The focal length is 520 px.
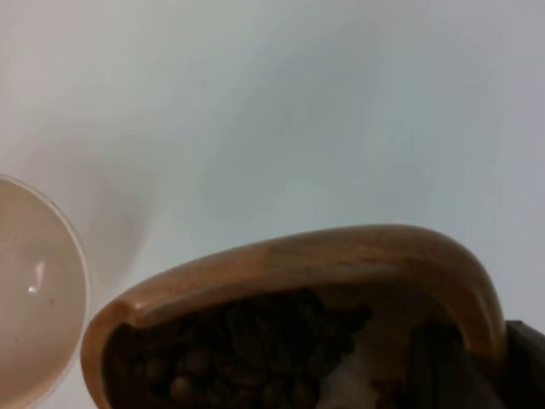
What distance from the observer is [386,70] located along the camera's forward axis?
45.7 cm

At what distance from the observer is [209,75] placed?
1.508 feet

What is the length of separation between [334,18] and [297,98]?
80mm

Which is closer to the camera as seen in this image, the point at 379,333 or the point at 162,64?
the point at 379,333

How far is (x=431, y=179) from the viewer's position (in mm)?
444

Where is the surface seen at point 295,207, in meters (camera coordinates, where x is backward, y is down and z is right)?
(-0.444, -0.010, 0.020)

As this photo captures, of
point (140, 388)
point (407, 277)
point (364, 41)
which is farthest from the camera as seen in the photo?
point (364, 41)

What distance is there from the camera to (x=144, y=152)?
1.483 feet

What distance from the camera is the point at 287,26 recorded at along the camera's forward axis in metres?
0.46

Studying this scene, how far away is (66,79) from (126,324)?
1.311ft

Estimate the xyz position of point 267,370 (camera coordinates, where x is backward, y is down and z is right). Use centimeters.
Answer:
(-12.7, 3.7, -0.1)

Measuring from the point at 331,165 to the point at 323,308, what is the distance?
333 millimetres

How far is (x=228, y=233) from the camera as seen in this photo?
1.450ft

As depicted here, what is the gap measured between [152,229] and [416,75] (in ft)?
0.87

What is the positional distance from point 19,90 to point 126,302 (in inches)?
16.23

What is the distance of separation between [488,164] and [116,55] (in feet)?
1.10

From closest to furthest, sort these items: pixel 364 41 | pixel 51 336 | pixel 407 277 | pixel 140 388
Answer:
pixel 407 277
pixel 140 388
pixel 51 336
pixel 364 41

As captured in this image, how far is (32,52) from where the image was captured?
0.47 metres

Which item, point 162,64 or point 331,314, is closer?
point 331,314

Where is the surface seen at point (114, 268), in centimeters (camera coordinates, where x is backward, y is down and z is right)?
(-43.8, 4.2, -13.2)

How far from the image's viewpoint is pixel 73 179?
1.477 ft

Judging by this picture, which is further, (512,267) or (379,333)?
(512,267)

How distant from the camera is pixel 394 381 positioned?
0.13m
